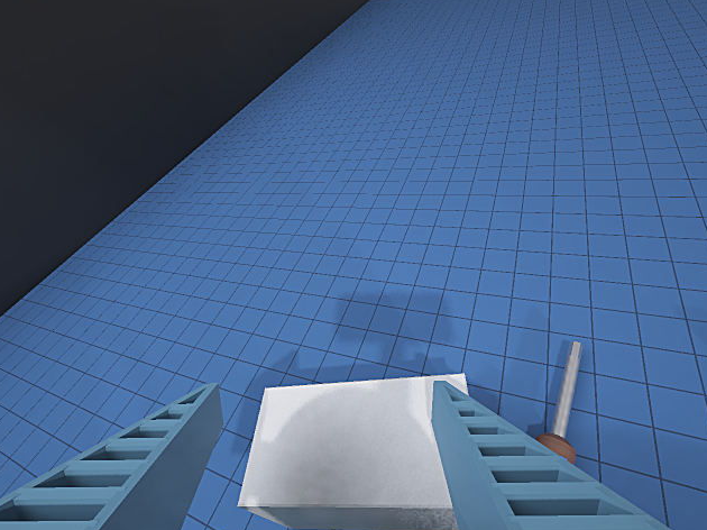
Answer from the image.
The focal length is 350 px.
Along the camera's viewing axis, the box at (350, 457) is 5.6in out.
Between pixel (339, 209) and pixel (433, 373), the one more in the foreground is pixel (433, 373).
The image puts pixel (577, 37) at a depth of 20.0in.
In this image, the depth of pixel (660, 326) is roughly 7.9in.
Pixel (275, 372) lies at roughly 9.8in from the camera.
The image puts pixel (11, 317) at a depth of 15.2in.
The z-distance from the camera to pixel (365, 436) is 5.8in.
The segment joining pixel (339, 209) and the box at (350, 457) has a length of 10.3in.
